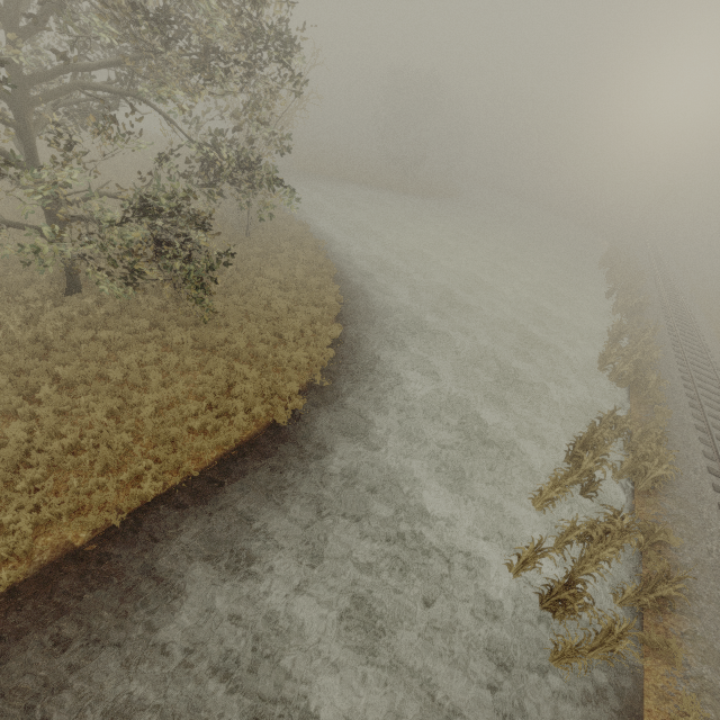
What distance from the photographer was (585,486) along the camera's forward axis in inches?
462

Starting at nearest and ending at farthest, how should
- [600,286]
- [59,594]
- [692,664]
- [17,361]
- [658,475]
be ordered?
1. [59,594]
2. [692,664]
3. [17,361]
4. [658,475]
5. [600,286]

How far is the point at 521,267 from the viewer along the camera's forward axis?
32.2 metres

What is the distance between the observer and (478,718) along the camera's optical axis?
22.6 feet

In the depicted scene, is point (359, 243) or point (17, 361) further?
point (359, 243)

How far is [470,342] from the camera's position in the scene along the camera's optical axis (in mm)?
18688

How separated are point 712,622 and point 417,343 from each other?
12.5 m

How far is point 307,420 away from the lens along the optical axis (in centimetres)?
1166

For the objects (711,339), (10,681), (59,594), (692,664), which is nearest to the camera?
(10,681)

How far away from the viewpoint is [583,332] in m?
23.6

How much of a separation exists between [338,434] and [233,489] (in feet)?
11.7

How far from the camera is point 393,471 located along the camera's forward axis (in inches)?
432

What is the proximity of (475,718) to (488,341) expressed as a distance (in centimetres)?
1540

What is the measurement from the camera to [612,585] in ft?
32.0

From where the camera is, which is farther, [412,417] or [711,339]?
[711,339]

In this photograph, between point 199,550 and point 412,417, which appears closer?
point 199,550

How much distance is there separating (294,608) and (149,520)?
3.79 meters

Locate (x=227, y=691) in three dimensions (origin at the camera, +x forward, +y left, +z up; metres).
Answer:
(6.39, 2.35, -5.88)

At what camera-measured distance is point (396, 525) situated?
9.62 meters

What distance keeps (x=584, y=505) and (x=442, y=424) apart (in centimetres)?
516
